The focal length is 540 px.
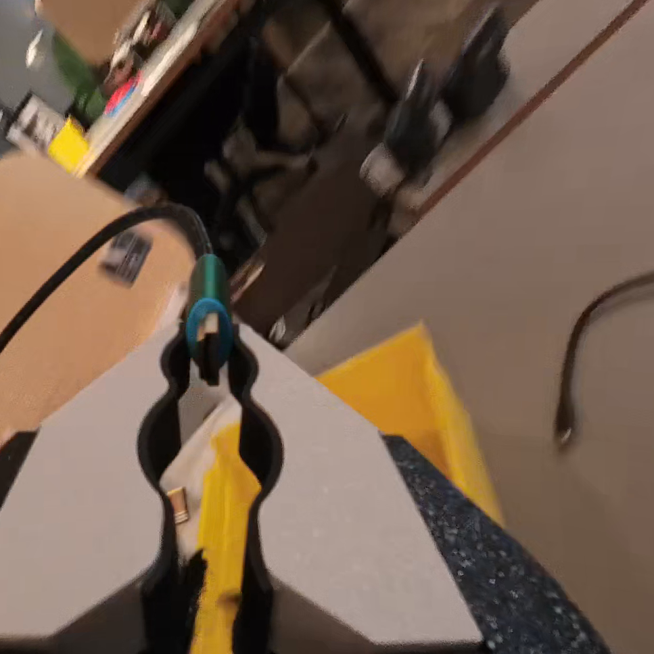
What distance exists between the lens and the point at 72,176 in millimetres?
560

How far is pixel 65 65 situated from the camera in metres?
2.147

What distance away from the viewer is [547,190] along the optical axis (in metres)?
0.596

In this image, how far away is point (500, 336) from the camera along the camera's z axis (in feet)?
1.680

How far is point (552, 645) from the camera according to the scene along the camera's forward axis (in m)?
0.067

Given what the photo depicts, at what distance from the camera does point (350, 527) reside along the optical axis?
0.256ft

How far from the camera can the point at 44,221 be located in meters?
0.517
